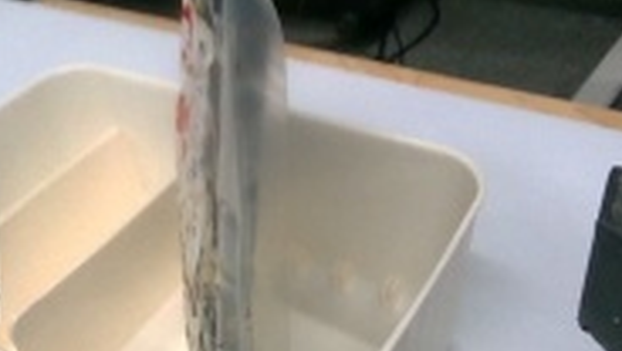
> Which is nearer in depth, pixel column 255, row 322 or pixel column 59, row 35?
pixel column 255, row 322
> What's the distance between pixel column 542, row 102 and pixel column 600, row 302, in centimeters?
about 42.7 cm
> Guess how far pixel column 600, row 302 is from the lens. (Unit: centimeters)
about 9.3 cm
> Give the depth of pixel column 8, row 48 relative to the camera. (Unit: centimeters)
about 61.2 cm
> How far is pixel column 130, row 99 from me, looking through this camera, in centimeters?
about 36.7 cm
